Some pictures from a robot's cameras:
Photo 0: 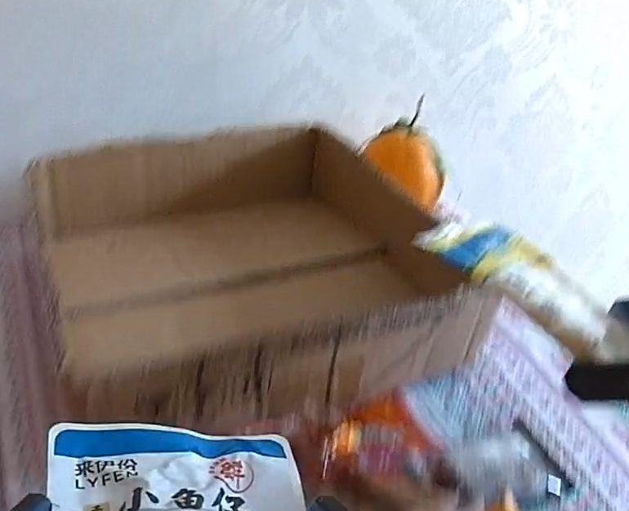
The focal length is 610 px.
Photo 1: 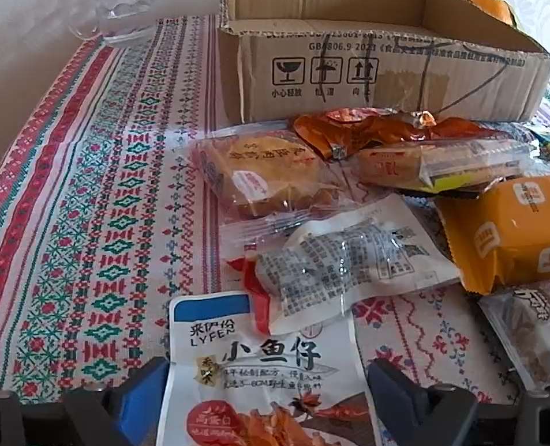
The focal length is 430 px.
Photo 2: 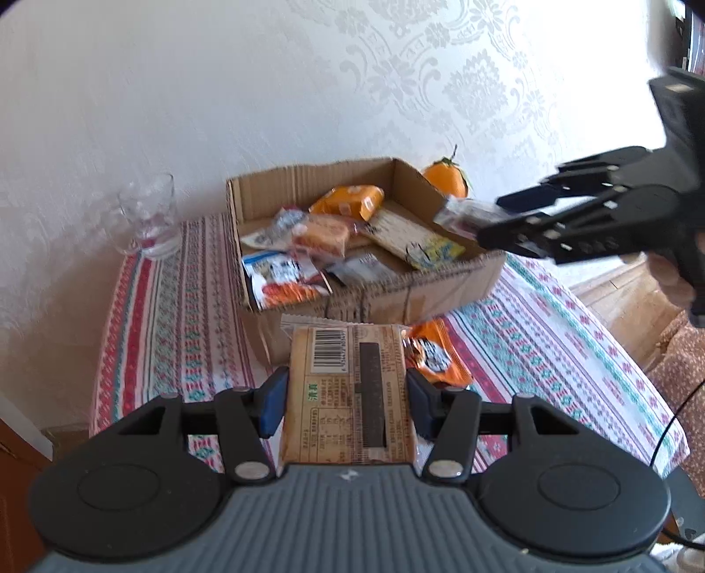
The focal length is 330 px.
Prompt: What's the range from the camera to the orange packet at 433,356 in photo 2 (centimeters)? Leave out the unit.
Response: 28.8

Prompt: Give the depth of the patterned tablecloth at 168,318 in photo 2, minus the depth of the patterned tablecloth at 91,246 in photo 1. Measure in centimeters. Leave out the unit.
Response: 9.9

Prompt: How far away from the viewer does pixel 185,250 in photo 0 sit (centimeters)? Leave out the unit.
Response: 45.5

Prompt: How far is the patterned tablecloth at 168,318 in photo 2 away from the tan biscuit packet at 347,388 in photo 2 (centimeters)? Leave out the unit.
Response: 26.0

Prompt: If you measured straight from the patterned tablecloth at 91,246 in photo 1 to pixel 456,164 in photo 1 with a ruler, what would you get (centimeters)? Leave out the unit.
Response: 18.3

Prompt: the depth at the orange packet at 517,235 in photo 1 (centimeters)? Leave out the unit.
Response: 17.9

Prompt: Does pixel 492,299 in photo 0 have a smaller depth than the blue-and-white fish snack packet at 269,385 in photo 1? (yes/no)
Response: no

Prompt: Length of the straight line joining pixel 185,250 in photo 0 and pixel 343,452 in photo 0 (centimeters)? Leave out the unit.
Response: 23.0

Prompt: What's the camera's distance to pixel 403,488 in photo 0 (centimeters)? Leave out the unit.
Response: 24.6

